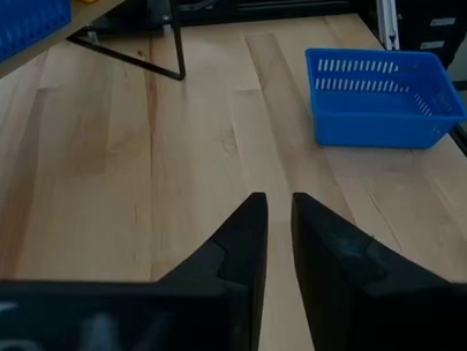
- Before I do anything, I need to know how wide the blue basket at pixel (388, 104) is.
- Around 0.161 m across.
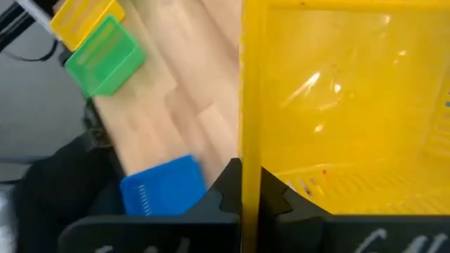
- Before I do anything, I need to know how wide the green basket at pixel (108, 57) is.
- Around 0.163 m across.
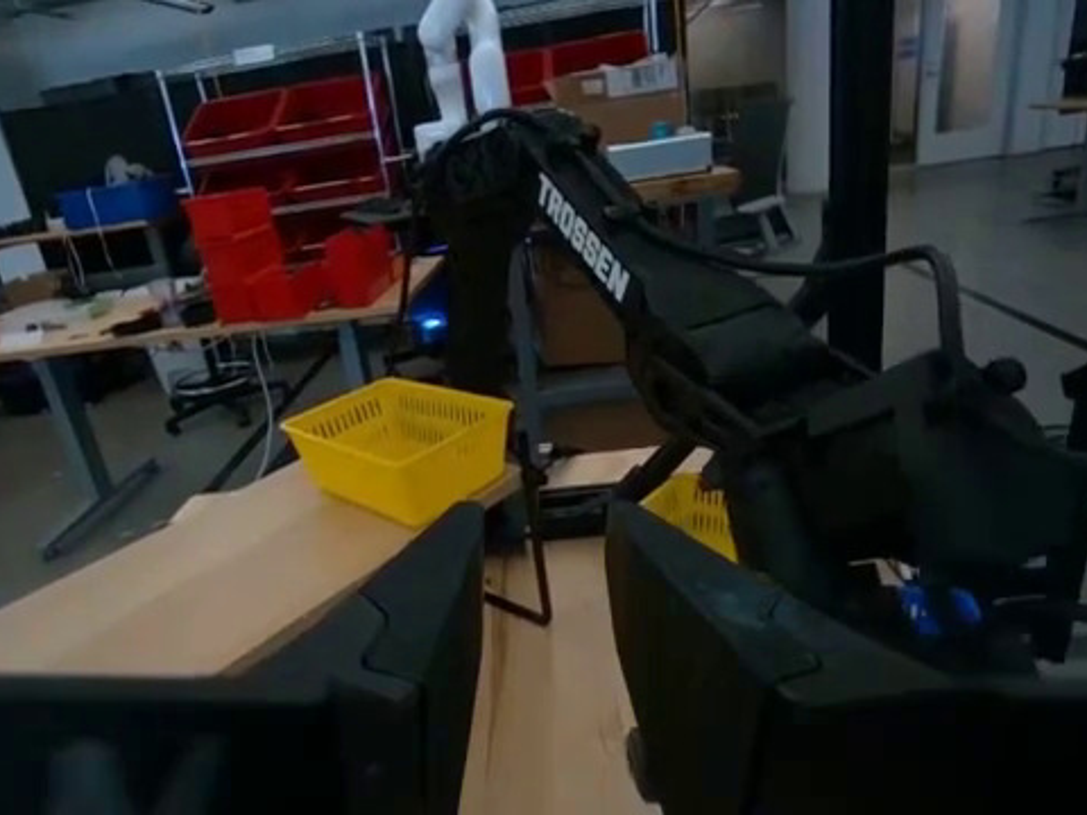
- Before I do anything, I need to know how wide the yellow basket at pixel (372, 433) is.
- Around 0.162 m across.
